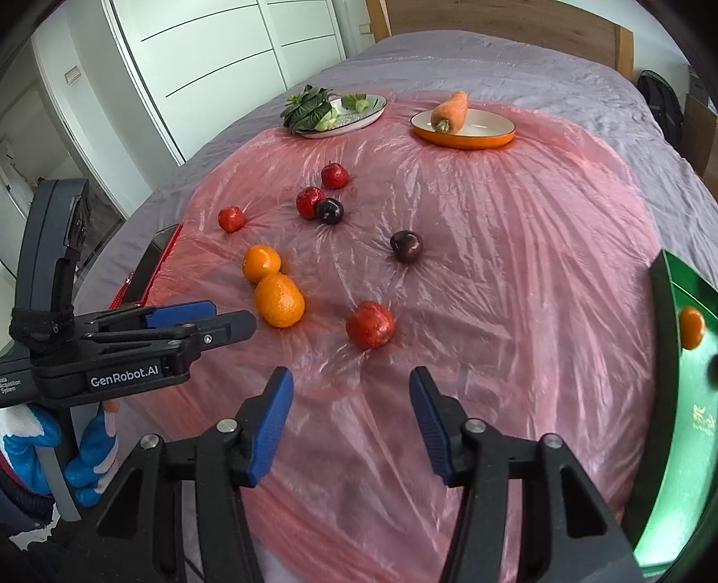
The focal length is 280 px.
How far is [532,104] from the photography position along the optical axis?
0.400 metres

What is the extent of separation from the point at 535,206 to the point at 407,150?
0.619 ft

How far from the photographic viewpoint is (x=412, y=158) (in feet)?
1.009

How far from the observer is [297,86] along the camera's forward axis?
72.7 cm

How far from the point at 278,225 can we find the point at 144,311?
0.579ft

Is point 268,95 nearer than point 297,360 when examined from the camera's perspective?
No

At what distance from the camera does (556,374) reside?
0.140 metres

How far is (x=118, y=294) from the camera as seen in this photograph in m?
0.324

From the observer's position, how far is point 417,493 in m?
0.128

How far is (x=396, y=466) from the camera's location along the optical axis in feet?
0.463

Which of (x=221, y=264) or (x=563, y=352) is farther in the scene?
(x=221, y=264)

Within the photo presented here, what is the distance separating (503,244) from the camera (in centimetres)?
20.4

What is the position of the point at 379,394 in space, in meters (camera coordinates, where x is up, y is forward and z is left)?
(-0.061, 0.170, -0.018)

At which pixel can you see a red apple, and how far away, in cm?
[370,324], 18.7 cm

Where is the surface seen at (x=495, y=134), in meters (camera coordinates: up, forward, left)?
(0.250, 0.318, -0.217)

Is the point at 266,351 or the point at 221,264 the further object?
the point at 221,264

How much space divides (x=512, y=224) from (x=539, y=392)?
0.148 m

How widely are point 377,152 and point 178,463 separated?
382 millimetres
